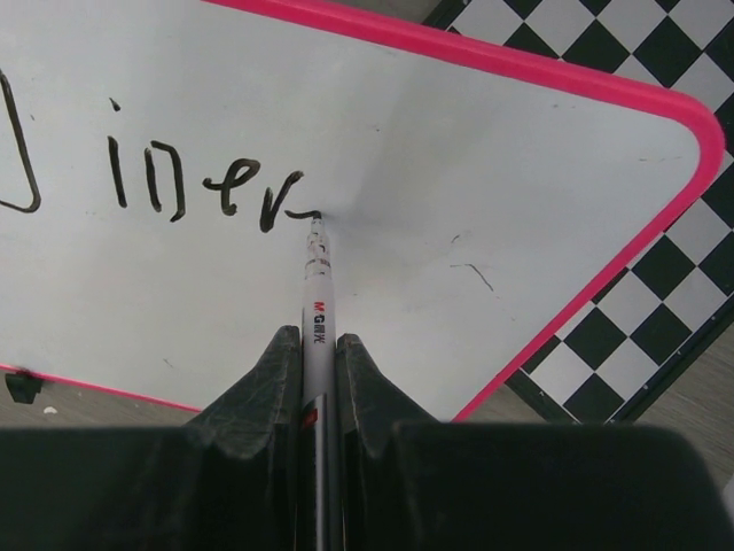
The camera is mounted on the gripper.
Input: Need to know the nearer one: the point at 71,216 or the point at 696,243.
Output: point at 71,216
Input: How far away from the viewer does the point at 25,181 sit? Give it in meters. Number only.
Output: 0.184
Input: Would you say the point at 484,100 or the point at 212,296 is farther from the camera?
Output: point at 212,296
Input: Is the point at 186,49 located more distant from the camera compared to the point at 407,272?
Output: No.
